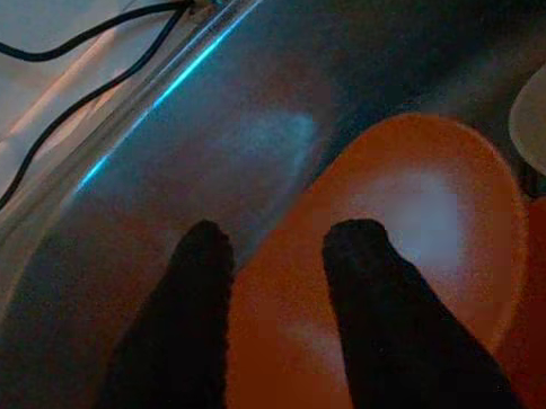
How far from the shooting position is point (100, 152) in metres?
0.315

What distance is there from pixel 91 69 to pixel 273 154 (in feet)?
0.541

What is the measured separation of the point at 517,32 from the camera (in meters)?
0.339

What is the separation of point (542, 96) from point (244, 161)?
0.200 meters

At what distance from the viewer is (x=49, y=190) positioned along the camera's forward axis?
1.067ft

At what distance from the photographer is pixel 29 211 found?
0.325 m

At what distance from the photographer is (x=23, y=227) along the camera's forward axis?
31.6 centimetres

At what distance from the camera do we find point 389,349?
2.65 inches

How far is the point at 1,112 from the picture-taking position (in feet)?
1.201

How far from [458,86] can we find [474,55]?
24 mm

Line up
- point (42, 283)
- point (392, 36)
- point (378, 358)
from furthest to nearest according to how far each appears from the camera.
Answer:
point (392, 36), point (42, 283), point (378, 358)

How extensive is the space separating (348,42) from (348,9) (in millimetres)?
22

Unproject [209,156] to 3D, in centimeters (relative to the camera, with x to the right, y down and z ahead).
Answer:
(-4.7, -3.5, 33.3)

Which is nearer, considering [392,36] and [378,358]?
[378,358]

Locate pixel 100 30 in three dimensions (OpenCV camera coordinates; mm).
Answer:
(-128, -129, 336)

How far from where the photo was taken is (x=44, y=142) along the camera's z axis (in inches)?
15.00

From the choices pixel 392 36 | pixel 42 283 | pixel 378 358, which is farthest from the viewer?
pixel 392 36

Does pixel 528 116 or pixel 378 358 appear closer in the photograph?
pixel 378 358

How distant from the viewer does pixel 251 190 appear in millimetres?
356

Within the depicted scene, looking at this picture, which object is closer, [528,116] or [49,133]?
[528,116]

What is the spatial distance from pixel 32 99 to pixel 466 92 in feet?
1.130

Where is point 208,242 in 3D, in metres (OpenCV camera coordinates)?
(-0.014, 0.008, 0.095)

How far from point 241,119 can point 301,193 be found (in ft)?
0.248
